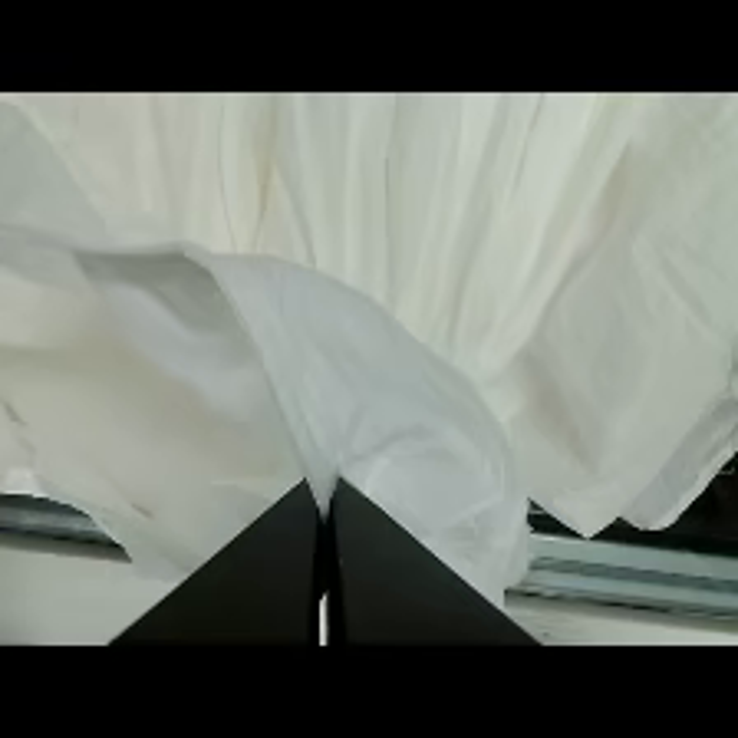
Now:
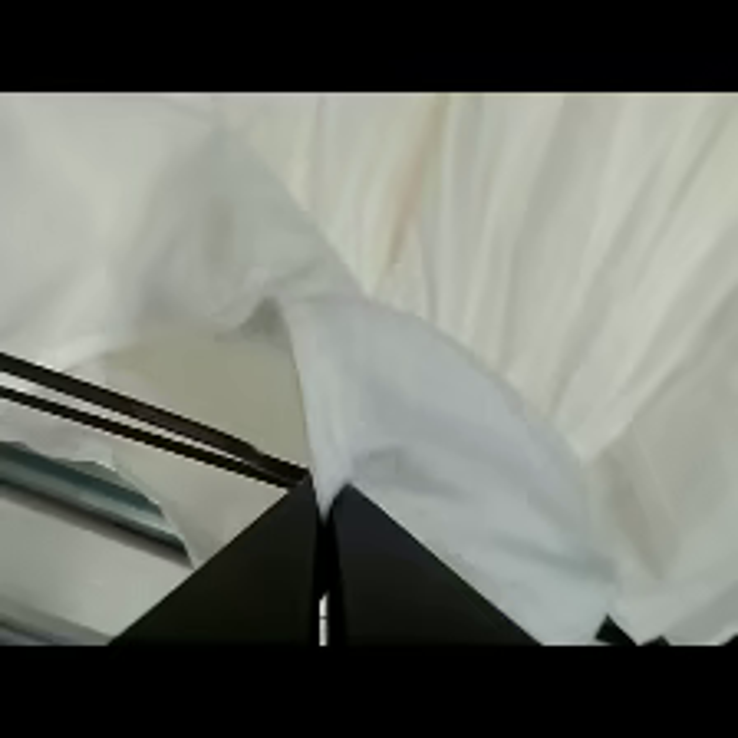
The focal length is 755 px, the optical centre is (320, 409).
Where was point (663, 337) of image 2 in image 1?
[551, 228]
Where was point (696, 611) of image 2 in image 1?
[639, 494]
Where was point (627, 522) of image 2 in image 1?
[555, 422]
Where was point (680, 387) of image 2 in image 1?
[578, 275]
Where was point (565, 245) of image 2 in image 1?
[430, 155]
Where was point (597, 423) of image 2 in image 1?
[506, 330]
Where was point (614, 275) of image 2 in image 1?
[486, 175]
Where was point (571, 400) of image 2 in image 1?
[474, 312]
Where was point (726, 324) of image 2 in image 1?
[609, 201]
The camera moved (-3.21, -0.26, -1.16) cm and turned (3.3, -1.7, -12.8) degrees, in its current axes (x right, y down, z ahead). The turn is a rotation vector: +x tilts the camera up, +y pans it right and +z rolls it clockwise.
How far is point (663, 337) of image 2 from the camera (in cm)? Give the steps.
Match in image 1: (551, 228)
Lens distortion: small
Corrected for the turn = (551, 228) rotated by (-3.3, 1.7, 12.8) degrees = (603, 329)
Shift in x = 603 - 663 = -60 px
Pixels from centre = 603 - 320 = 283 px
Depth = (focal length * move right - pixels from centre * move ahead) / shift = (755 * (-3.21) - 283 * (-1.16)) / (-60) = (-2423.55 - (-328.28)) / (-60) = -2095.27 / (-60) = 34.9 cm
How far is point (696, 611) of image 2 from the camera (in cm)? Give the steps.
Match in image 1: (639, 494)
Lens distortion: small
Corrected for the turn = (639, 494) rotated by (-3.3, 1.7, 12.8) degrees = (637, 612)
Shift in x = 637 - 696 = -59 px
Pixels from centre = 637 - 320 = 317 px
Depth = (focal length * move right - pixels from centre * move ahead) / shift = (755 * (-3.21) - 317 * (-1.16)) / (-59) = (-2423.55 - (-367.72)) / (-59) = -2055.83 / (-59) = 34.8 cm
